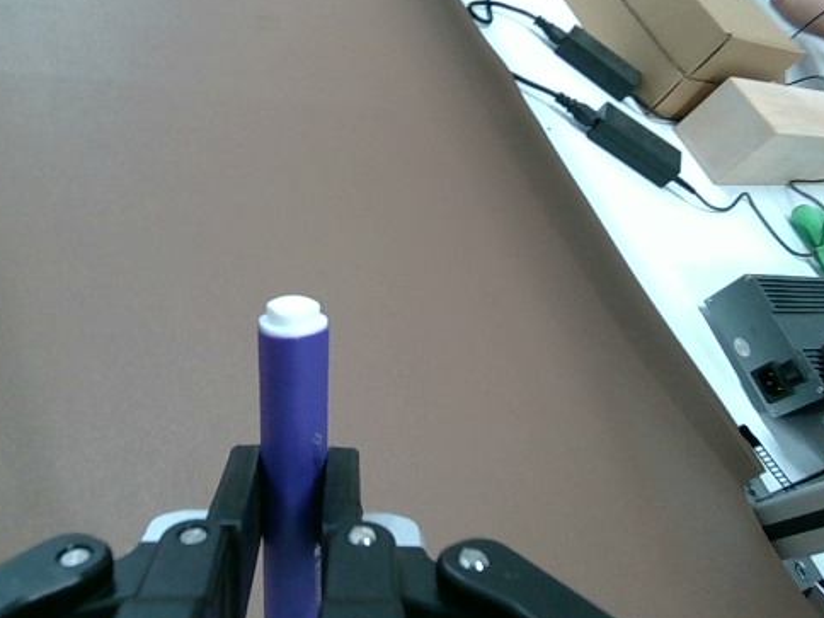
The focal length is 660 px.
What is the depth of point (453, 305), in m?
0.480
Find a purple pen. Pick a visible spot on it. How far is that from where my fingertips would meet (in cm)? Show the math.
Where the fingertips would meet: pixel (292, 490), depth ~ 16.4 cm
Purple pen: pixel (291, 326), depth ~ 14.2 cm
Forward = object depth - fingertip depth = 14.2 - 16.4 = -2.2 cm
Right of the fingertips ~ 0.1 cm
Down from the fingertips ~ -4.4 cm
Total distance = sqrt(forward**2 + right**2 + down**2) = sqrt((-2.2)**2 + 0.1**2 + (-4.4)**2) = 4.9 cm
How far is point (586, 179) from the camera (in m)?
0.675
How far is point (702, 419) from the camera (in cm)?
51.2
